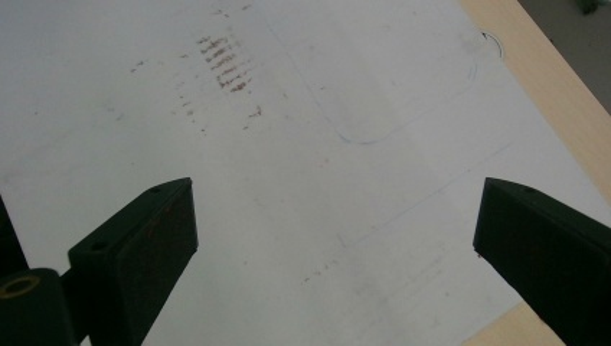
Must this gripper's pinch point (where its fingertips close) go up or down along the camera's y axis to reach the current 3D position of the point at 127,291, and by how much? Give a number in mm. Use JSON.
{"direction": "down", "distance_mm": 17}

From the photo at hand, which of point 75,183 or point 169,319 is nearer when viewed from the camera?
point 169,319

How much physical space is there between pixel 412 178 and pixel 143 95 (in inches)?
11.01

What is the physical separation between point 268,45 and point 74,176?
0.229 meters

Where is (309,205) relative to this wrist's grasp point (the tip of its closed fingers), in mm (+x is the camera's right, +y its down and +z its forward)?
(-5, 25, 184)

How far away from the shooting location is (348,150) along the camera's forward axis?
1.016 ft

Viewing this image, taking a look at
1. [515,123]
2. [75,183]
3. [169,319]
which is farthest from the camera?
[515,123]

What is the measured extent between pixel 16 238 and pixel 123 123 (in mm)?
137

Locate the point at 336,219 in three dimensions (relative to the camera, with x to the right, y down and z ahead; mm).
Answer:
(29, 44, 295)

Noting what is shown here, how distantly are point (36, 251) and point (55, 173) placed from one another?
0.233 ft

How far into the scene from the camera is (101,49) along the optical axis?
320mm

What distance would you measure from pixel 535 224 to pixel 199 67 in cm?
31.9

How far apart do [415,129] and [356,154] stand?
0.223 ft

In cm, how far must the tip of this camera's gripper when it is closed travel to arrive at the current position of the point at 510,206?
5.5

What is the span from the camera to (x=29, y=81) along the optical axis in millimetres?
309

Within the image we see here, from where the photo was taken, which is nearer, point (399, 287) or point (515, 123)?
point (399, 287)

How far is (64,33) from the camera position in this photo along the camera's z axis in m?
0.322

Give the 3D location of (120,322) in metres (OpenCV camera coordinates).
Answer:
(-0.036, 0.029, 0.061)

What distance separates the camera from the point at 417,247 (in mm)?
293

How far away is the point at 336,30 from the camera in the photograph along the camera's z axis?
0.338 meters

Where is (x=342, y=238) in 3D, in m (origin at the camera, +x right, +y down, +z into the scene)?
(0.035, 0.061, 0.291)

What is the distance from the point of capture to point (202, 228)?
0.287 metres

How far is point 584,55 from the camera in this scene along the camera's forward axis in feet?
3.635

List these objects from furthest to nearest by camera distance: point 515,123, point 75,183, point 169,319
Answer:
point 515,123, point 75,183, point 169,319

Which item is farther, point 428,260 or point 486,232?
point 428,260

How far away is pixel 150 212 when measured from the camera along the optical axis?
72 millimetres

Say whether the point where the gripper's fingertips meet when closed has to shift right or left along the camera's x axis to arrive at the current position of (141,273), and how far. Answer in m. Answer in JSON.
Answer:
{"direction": "left", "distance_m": 0.044}
